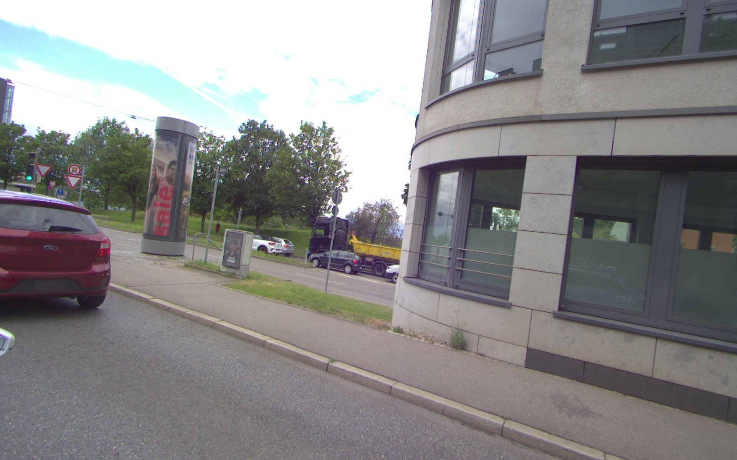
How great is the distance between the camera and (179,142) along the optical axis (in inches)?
538

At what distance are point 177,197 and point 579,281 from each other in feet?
43.5

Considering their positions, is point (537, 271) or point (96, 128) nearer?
point (537, 271)

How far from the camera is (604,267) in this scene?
488cm

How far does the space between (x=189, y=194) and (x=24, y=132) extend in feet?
178

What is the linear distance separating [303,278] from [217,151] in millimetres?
22968

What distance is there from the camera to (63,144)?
48367mm

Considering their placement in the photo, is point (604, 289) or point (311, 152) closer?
point (604, 289)

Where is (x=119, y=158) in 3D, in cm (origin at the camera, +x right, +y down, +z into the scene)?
(-2690, -845, 4068)

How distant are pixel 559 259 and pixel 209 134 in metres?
39.0

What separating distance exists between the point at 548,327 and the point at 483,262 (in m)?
1.24

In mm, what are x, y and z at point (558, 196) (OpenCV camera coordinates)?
(2484, -555, 4988)

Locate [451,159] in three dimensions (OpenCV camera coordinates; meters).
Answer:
(1.31, -1.26, 6.09)

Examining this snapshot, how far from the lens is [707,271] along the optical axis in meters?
4.37

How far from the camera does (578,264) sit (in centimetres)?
503

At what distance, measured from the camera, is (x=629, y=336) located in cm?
450

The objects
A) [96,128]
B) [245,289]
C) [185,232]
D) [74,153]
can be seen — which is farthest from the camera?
[96,128]

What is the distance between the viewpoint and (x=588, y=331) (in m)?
4.73

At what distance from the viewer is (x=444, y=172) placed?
665 cm

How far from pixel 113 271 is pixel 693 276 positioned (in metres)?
7.34

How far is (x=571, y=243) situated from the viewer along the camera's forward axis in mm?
5066

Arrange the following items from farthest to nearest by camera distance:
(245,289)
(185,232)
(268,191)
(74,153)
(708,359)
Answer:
(74,153) > (268,191) > (185,232) > (245,289) > (708,359)

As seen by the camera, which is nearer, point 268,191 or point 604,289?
point 604,289
